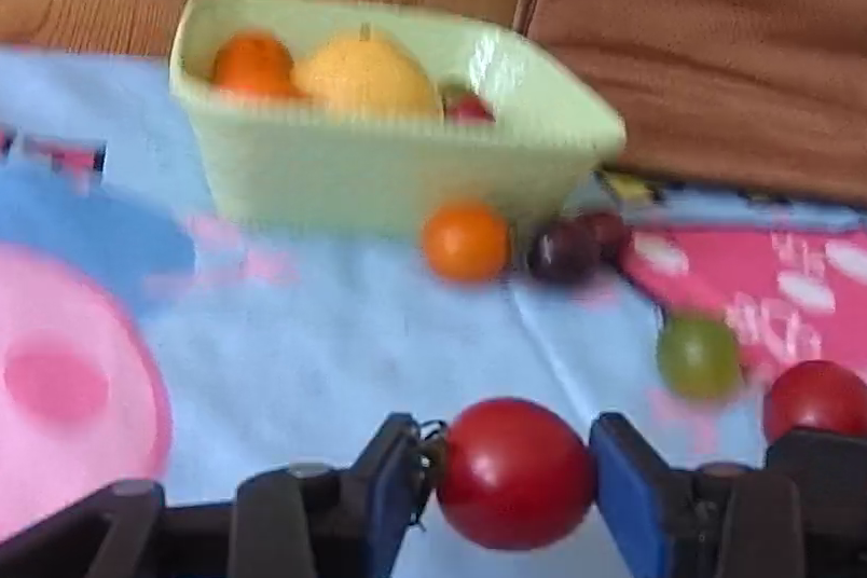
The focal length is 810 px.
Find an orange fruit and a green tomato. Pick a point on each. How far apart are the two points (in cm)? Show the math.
Orange fruit: pixel (463, 242), depth ≈ 27.1 cm
Green tomato: pixel (697, 344), depth ≈ 24.6 cm
Gap in the image plane ≈ 8.1 cm
Depth gap = 27.1 - 24.6 = 2.5 cm
Straight-line distance = √(gap in the image plane² + depth gap²) = √(8.1² + 2.5²) = 8.5 cm
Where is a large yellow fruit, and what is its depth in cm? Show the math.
Location: (355, 71)
Edge pixels: (293, 71), (424, 71)
Size in pixels = 424 - 293 = 131 px
Physical size ≈ 4.9 cm
Distance from the camera = focal length × physical size / size in pixels = 810 × 4.9 / 131 = 30.3 cm
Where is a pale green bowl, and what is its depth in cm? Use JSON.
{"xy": [277, 164], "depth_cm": 25.4}
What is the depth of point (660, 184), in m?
0.413
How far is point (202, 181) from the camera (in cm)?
29.4
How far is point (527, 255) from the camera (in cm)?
28.8
